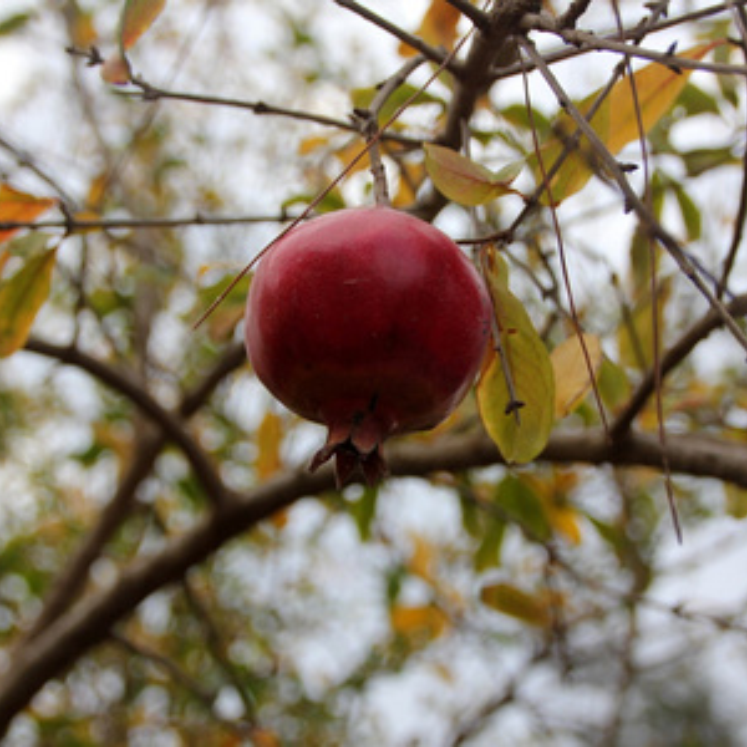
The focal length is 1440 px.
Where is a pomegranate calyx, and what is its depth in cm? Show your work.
Location: (354, 449)
Opposite edges: (337, 486), (372, 399)
Apparent span = sqrt((372 - 337)^2 + (486 - 399)^2) = 94 px
Real span: about 2.7 cm
Depth = focal length * real span / apparent span = 1440 * 2.7 / 94 = 41.4 cm
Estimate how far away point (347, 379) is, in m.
0.41
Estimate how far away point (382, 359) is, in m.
0.40
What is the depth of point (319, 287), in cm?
40.1
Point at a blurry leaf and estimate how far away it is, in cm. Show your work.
Location: (521, 369)
Opposite edges: (491, 247), (524, 461)
Apparent span = sqrt((524 - 491)^2 + (461 - 247)^2) = 217 px
Real span: about 7.2 cm
Depth = focal length * real span / apparent span = 1440 * 7.2 / 217 = 47.8 cm
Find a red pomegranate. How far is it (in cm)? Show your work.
Location: (367, 329)
Opposite edges: (367, 207), (367, 479)
Apparent span = 479 - 207 = 272 px
Real span: about 7.7 cm
Depth = focal length * real span / apparent span = 1440 * 7.7 / 272 = 40.8 cm
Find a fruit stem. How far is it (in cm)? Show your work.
Location: (374, 155)
Opposite edges: (364, 110), (384, 205)
Apparent span = sqrt((384 - 364)^2 + (205 - 110)^2) = 97 px
Real span: about 3.1 cm
Depth = focal length * real span / apparent span = 1440 * 3.1 / 97 = 46.0 cm
